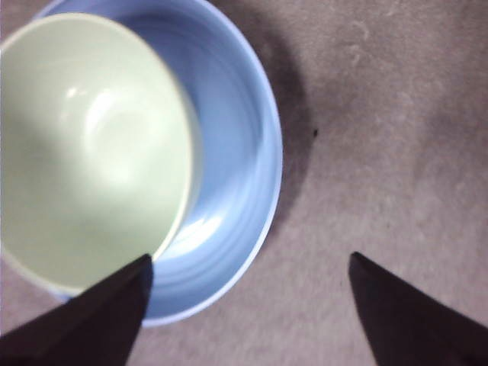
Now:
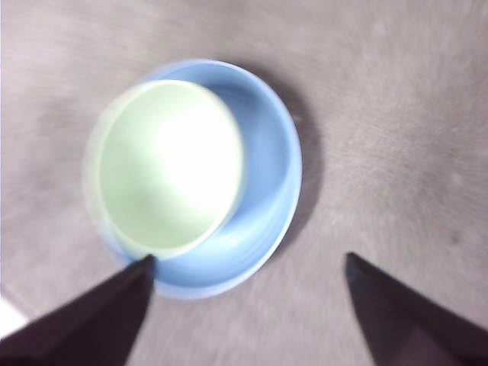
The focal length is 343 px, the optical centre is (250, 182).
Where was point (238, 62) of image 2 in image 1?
out of view
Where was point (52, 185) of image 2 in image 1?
out of view
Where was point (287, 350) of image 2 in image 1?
hidden
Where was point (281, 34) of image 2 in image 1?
out of view
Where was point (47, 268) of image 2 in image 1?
out of view
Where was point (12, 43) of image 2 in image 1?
out of view
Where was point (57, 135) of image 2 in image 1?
out of view
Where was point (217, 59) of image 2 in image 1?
out of view
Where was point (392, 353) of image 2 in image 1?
on the gripper
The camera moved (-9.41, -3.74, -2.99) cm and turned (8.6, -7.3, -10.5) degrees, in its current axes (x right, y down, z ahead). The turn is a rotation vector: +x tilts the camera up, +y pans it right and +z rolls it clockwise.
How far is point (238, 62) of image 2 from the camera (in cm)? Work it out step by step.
Match in image 1: out of view, so can't triangulate
Estimated depth ~ 30.2 cm
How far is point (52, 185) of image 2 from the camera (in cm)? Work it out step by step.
Match in image 1: out of view, so can't triangulate
Estimated depth ~ 37.8 cm
